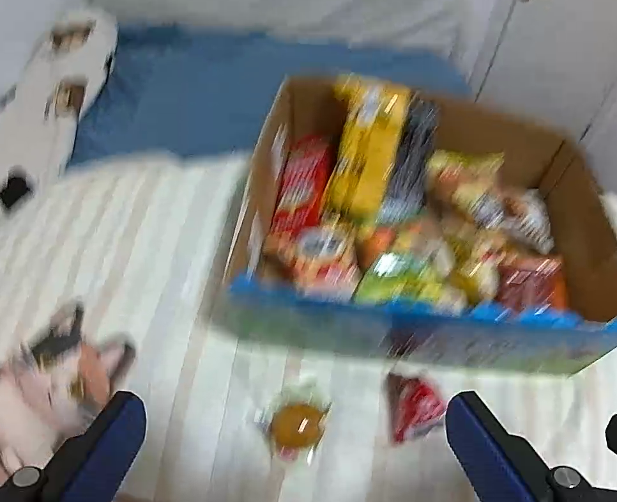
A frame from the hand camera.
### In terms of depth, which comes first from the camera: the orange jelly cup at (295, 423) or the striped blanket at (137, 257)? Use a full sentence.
Of the orange jelly cup at (295, 423) and the striped blanket at (137, 257), the one in front from the camera's view is the orange jelly cup.

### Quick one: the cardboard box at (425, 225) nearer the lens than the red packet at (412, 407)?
no

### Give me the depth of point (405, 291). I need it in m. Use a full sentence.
The camera is separated from point (405, 291) by 0.278 meters.

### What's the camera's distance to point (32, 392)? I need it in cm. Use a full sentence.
Point (32, 392) lies at roughly 21.4 centimeters from the camera.

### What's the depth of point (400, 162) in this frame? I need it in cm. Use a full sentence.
The camera sees point (400, 162) at a depth of 33.0 centimeters.

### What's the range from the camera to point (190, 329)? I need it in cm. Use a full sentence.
Relative to the camera, point (190, 329) sits at a depth of 27.7 centimeters.

